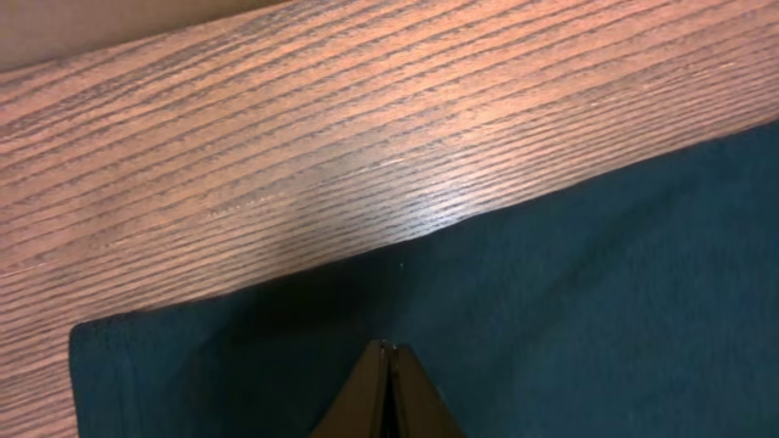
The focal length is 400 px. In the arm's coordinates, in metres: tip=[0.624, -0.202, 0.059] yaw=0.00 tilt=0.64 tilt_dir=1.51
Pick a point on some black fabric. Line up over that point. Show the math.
Black fabric: pixel (579, 308)
Spot straight below the gripper: (381, 334)
Gap right in the image ≈ 0.079 m
Gap up in the image ≈ 0.010 m
Image right, in the arm's axes = (cos(yaw), sin(yaw)) = (cos(0.00), sin(0.00)) = (1.000, 0.000)
Image up, in the arm's axes = (-sin(yaw), cos(yaw)) = (0.000, 1.000)
Move = gap right × image right + gap up × image up = 0.079 × (1.000, 0.000) + 0.010 × (0.000, 1.000) = (0.079, 0.010) m
Goal = tip + move = (0.624, -0.202) + (0.079, 0.010) = (0.703, -0.192) m
Distance to move = √(0.079² + 0.010²) = 0.080 m
Lined up before the move (within 0.02 m)? 0.080 ≥ 0.02, so no
